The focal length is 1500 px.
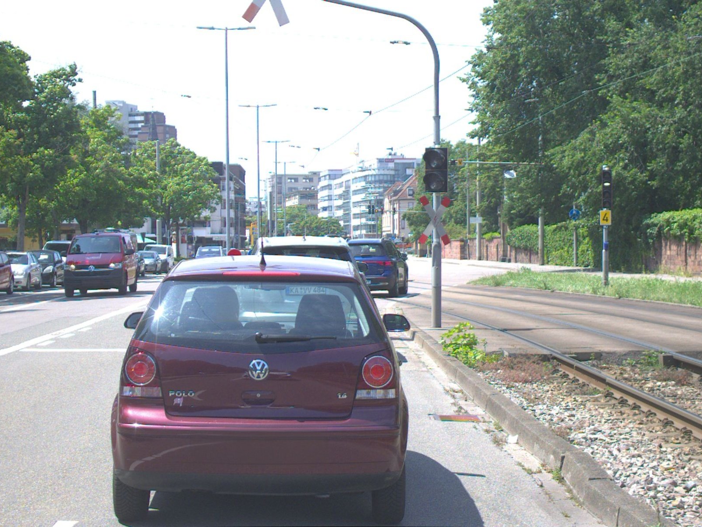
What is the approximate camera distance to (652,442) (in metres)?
11.8

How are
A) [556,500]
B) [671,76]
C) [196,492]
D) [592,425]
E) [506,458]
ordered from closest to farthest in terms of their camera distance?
1. [196,492]
2. [556,500]
3. [506,458]
4. [592,425]
5. [671,76]

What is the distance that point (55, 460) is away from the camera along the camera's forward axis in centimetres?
1064

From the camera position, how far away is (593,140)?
63.9 metres

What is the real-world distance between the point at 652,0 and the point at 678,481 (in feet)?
192

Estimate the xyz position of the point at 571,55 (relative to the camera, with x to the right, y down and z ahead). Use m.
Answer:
(10.75, -10.07, 73.61)

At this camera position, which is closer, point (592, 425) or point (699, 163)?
point (592, 425)

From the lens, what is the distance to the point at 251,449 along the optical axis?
24.8 ft

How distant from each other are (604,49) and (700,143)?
7950 millimetres

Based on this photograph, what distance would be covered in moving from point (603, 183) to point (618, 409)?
50.5m

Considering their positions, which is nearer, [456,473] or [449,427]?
[456,473]

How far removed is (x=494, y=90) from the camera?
73.4 meters

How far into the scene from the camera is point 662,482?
9.66 metres

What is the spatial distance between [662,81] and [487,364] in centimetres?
4540

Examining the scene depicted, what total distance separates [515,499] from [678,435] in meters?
3.18

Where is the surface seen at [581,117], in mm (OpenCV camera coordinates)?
(10478, -6581, 68454)

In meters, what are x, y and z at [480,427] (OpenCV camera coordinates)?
(1.13, 1.42, 13.11)

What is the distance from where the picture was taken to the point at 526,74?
69.8m

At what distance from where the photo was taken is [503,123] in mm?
71890

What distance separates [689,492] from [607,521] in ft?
3.12

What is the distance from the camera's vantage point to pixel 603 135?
211ft

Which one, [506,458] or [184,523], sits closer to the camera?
[184,523]

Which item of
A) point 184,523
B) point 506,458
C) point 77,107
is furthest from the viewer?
point 77,107
